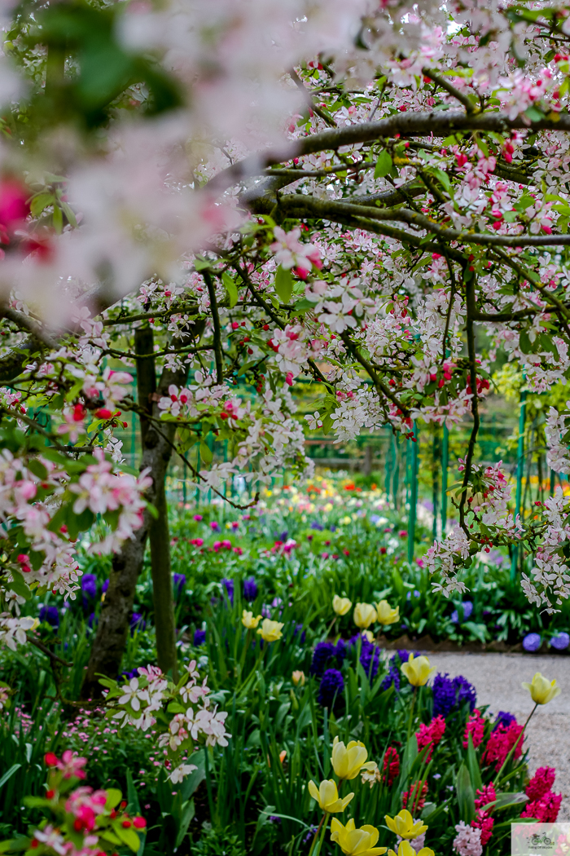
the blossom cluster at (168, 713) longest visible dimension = 29 centimeters.
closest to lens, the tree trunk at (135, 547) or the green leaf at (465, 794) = The green leaf.
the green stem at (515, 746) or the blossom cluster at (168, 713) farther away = The green stem.
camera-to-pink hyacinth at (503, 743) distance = 219 centimeters.
